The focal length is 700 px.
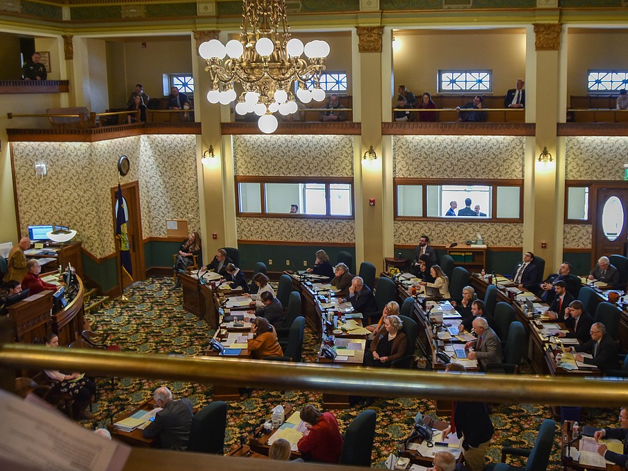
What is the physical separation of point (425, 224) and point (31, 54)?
10162mm

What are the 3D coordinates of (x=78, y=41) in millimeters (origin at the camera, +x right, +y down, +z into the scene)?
(-5509, -4554, 16489)

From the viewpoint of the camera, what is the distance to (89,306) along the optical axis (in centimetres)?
1481

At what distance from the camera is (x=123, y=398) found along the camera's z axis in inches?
399

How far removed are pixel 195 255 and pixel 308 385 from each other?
15.1 metres

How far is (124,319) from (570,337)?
8.58 metres

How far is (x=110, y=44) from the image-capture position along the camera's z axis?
1840 centimetres

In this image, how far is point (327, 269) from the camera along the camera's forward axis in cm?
1380

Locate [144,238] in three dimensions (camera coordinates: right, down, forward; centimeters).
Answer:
(-424, 8, 1772)

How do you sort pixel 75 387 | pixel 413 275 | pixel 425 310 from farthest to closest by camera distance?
1. pixel 413 275
2. pixel 425 310
3. pixel 75 387

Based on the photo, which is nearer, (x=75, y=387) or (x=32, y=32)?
(x=75, y=387)

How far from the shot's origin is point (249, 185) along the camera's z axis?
56.2 ft

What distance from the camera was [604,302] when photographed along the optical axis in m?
10.3

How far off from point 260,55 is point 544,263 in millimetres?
7768

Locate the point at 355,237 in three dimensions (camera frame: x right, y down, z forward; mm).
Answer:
(980, 56, 16530)

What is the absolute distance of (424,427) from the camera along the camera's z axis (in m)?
7.07

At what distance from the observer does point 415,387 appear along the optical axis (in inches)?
66.3

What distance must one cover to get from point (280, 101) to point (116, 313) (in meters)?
7.37

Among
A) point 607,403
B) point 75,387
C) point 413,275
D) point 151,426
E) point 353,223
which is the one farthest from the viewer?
point 353,223

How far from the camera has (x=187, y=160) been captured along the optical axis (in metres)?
17.3

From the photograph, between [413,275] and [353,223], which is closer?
[413,275]

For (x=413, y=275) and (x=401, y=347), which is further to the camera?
(x=413, y=275)

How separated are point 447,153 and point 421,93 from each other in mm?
2617
